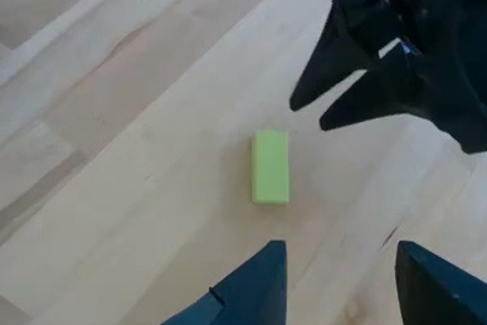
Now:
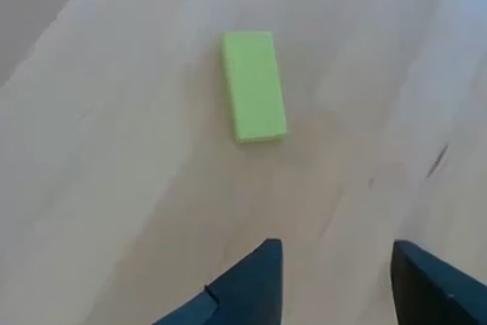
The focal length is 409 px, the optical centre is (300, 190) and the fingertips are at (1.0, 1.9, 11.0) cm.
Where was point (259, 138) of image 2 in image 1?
[269, 201]
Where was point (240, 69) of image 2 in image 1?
[263, 155]
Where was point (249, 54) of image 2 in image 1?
[271, 144]
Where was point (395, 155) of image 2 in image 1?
[361, 227]
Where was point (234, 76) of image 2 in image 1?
[258, 158]
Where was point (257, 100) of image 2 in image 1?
[271, 176]
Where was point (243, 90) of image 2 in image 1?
[262, 168]
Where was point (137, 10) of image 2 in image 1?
[200, 109]
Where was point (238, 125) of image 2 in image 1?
[256, 189]
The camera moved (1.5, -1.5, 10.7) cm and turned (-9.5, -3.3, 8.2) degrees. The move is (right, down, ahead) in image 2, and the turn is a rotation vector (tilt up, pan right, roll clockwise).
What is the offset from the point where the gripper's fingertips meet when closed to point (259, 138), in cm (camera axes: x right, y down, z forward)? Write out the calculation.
Match in image 1: (269, 201)
Lens distortion: small
With the camera's turn undone = (269, 201) rotated by (9.5, 3.3, -8.2) degrees = (289, 136)
Disparity in x = 289 - 259 = 30 px
Pixels from centre = 289 - 300 = -11 px
Depth = (focal length * move right - pixels from centre * move ahead) / disparity = (409 * 1.5 - (-11) * 10.7) / 30 = (613.5 - (-117.7)) / 30 = 731.2 / 30 = 24.4 cm
Right of the camera = (x - centre x) * depth / focal length = (259 - 300) * 24.4 / 409 = -2.4 cm
Down from the camera = (y - centre y) * depth / focal length = (138 - 190) * 24.4 / 409 = -3.1 cm
From the fingertips = (right, down, depth) - fingertips = (-2.4, -3.1, 24.4) - (1.0, 1.9, 11.0) = (-3.4, -5.0, 13.4) cm
Is that point where the fingertips would close? no
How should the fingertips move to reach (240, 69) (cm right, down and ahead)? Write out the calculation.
Match in image 1: (263, 155)
Lens distortion: small
With the camera's turn undone = (263, 155) rotated by (9.5, 3.3, -8.2) degrees = (276, 90)
Disparity in x = 276 - 240 = 36 px
Pixels from centre = 276 - 300 = -24 px
Depth = (focal length * move right - pixels from centre * move ahead) / disparity = (409 * 1.5 - (-24) * 10.7) / 36 = (613.5 - (-256.8)) / 36 = 870.3 / 36 = 24.2 cm
Right of the camera = (x - centre x) * depth / focal length = (240 - 300) * 24.2 / 409 = -3.6 cm
Down from the camera = (y - centre y) * depth / focal length = (69 - 190) * 24.2 / 409 = -7.2 cm
From the fingertips = (right, down, depth) - fingertips = (-3.6, -7.2, 24.2) - (1.0, 1.9, 11.0) = (-4.6, -9.1, 13.2) cm
Is that point where the fingertips would close? no
